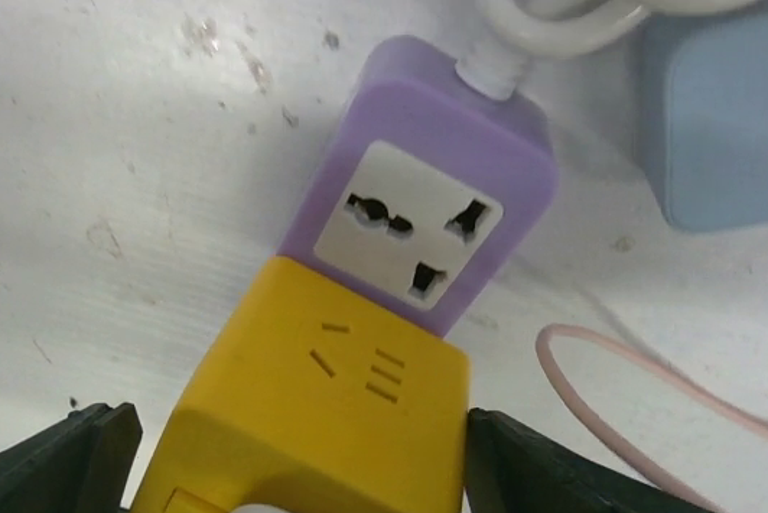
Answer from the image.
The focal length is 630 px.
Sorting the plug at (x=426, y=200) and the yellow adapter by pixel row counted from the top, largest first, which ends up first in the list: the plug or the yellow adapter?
The yellow adapter

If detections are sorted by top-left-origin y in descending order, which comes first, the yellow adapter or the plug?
The yellow adapter

